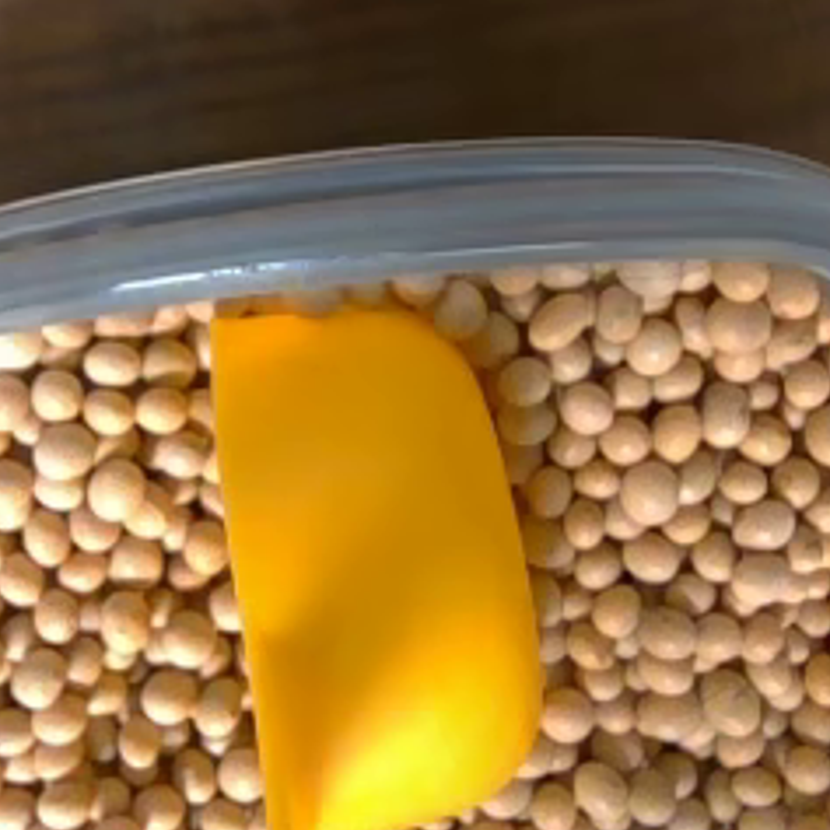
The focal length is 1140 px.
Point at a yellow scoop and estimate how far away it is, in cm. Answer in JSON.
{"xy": [369, 502], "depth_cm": 12.6}
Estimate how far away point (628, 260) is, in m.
0.129
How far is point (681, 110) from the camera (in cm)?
18.1
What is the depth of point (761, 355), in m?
0.137
